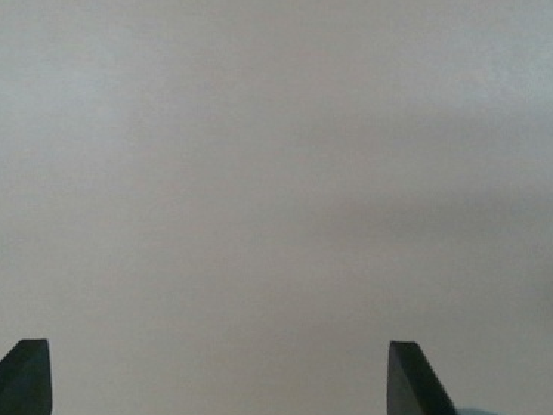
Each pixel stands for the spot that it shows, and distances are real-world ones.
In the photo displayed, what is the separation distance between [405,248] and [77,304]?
0.33m

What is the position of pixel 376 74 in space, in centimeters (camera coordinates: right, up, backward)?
(9.4, 12.7, -53.9)

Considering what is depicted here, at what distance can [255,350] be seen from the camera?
58.1 centimetres

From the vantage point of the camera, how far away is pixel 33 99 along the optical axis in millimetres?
529

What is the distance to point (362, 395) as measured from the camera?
59.3 cm

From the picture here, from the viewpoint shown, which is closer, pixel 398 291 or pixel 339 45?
pixel 339 45

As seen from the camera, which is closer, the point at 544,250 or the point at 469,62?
the point at 469,62

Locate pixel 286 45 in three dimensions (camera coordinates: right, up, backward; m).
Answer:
(0.009, 0.154, -0.531)

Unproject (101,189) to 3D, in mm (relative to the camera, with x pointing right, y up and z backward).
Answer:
(-169, 17, -547)

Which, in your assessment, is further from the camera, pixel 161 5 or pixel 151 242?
pixel 151 242

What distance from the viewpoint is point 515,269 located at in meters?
0.58

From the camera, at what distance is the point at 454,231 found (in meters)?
0.57

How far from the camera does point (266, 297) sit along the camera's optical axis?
572 mm

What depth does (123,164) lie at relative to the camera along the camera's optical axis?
0.54 meters

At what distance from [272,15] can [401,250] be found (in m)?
0.26

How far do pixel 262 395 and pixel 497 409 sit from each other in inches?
9.35

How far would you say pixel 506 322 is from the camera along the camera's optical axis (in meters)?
0.59

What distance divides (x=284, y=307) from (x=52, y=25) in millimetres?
351

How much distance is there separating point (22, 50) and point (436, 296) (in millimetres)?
465

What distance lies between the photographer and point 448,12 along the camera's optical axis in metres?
0.53

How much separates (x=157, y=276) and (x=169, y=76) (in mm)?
195
